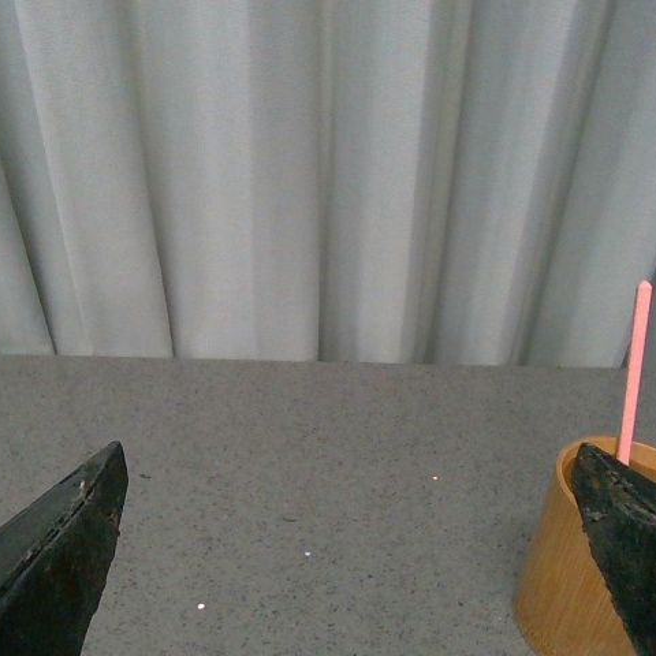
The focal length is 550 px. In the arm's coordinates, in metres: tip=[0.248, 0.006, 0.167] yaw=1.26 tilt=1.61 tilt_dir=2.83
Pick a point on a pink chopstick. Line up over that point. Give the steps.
Pink chopstick: pixel (644, 290)
Spot straight below the gripper: below the picture
Error right in the picture ≈ 0.197 m
Error up in the picture ≈ 0.216 m
Picture right, in the arm's axes = (cos(yaw), sin(yaw)) = (cos(1.26), sin(1.26)) = (0.306, 0.952)
Picture up, in the arm's axes = (-sin(yaw), cos(yaw)) = (-0.952, 0.306)
Move = error right * picture right + error up * picture up = 0.197 * (0.306, 0.952) + 0.216 * (-0.952, 0.306) = (-0.145, 0.254) m
Target = tip + move = (0.248, 0.006) + (-0.145, 0.254) = (0.103, 0.260) m
Length of the move = sqrt((-0.145)^2 + 0.254^2) = 0.292 m
Already lined up (within 0.02 m)? 0.292 >= 0.02, so no
